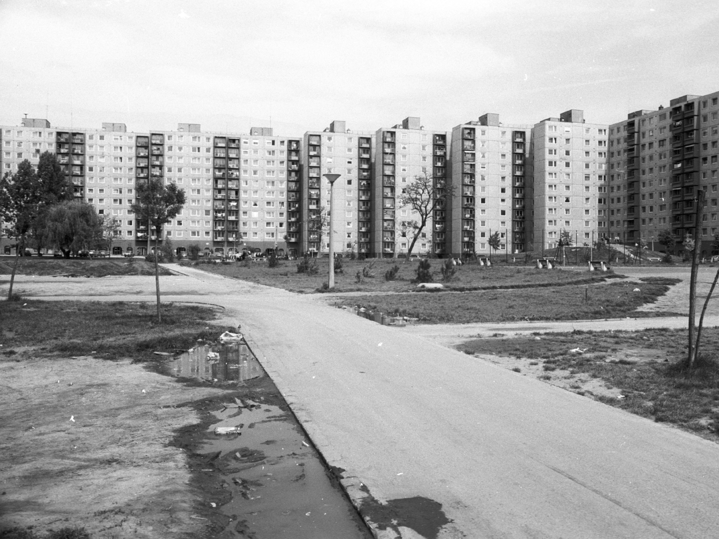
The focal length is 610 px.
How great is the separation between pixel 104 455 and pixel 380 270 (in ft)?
140

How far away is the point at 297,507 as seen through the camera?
492 centimetres

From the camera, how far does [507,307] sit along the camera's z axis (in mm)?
21351

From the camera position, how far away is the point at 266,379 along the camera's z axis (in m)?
10.00

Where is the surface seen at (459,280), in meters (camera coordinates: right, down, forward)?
(5.64, 0.65, 34.53)

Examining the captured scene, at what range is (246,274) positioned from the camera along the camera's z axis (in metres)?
47.1

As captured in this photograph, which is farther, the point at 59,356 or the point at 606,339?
the point at 606,339

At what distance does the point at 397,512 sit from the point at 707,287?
28.0 metres

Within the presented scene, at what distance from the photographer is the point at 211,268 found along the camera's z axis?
6289cm

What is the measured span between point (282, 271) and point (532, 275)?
913 inches

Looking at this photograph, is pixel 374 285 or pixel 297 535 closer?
pixel 297 535

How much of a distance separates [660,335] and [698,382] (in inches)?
230

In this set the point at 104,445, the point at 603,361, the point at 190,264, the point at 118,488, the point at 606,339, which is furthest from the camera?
the point at 190,264

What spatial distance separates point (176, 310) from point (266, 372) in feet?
33.3

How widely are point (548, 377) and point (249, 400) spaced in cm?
473

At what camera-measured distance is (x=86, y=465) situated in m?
5.69

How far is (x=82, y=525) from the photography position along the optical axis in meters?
4.41

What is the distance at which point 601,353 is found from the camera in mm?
12031

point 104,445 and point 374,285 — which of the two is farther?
point 374,285

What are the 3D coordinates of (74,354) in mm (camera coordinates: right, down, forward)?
(-5443, 1633, 11921)

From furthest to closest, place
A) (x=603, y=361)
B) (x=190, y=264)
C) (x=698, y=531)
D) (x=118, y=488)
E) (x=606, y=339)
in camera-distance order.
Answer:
(x=190, y=264) → (x=606, y=339) → (x=603, y=361) → (x=118, y=488) → (x=698, y=531)

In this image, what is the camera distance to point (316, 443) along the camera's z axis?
643cm

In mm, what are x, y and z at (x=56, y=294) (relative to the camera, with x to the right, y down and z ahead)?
(-13274, 1085, 27339)
